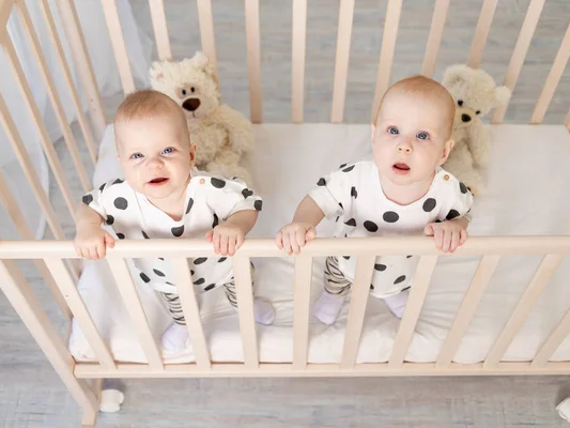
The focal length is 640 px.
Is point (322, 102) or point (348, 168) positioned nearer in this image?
point (348, 168)

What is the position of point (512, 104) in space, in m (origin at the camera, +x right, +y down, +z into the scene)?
(0.71, -0.34, 2.00)

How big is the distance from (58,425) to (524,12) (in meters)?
1.98

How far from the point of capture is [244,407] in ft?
4.78

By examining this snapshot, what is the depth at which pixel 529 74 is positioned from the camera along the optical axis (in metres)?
2.08

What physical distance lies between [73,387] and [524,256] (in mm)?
954

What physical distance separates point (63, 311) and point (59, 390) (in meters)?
0.31

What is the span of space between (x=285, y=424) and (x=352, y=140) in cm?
67

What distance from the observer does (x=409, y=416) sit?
1448mm

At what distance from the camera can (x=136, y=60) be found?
6.59ft

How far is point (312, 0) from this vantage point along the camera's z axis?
2264mm

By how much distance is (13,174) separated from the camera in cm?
168

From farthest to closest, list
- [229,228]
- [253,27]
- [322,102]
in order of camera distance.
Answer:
[322,102], [253,27], [229,228]

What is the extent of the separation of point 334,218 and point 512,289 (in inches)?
15.0

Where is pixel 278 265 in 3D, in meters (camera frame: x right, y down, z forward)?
(-0.01, 0.11, 1.29)

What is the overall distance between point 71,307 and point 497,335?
0.77 meters

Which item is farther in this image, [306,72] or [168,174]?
[306,72]

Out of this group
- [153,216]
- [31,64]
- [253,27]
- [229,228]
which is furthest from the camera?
[31,64]

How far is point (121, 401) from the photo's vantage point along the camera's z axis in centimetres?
144

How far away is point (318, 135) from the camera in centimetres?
150

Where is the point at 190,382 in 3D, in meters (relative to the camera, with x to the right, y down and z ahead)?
(-0.22, 0.39, 1.48)

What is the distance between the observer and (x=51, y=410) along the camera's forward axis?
145 centimetres
